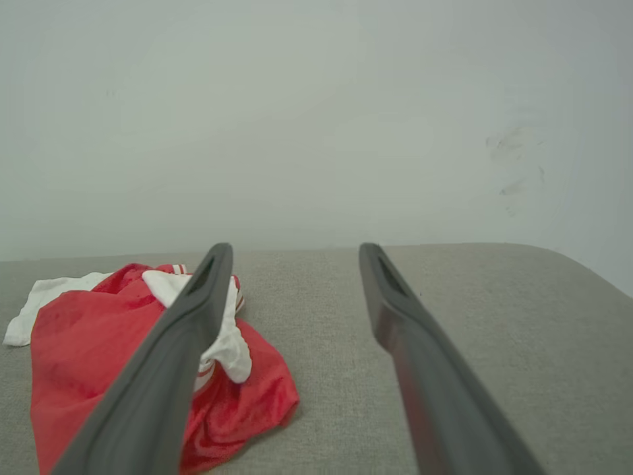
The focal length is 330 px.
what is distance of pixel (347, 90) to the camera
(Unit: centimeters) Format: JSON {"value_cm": 56.8}
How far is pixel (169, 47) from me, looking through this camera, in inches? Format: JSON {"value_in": 21.2}
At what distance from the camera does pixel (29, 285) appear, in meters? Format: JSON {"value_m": 0.413}
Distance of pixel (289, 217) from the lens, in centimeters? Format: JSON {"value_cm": 66.7}
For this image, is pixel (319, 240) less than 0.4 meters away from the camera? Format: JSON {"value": false}
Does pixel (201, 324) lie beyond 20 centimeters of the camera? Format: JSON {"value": false}
